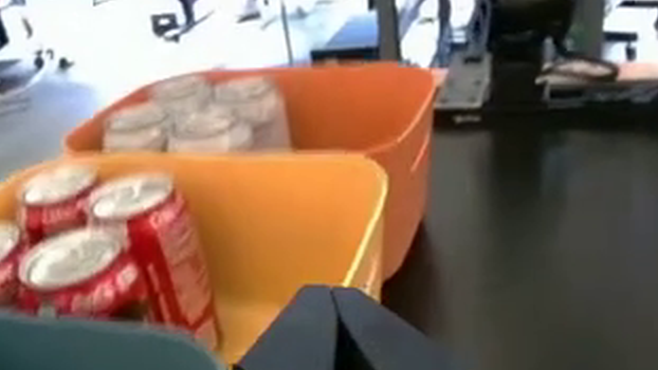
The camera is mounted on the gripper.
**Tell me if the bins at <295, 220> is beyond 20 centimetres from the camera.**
yes

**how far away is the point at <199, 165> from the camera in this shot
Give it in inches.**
18.0

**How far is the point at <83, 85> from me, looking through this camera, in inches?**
152.7

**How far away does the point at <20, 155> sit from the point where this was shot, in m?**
3.090

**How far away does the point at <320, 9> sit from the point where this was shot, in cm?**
403.6

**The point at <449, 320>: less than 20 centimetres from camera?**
no

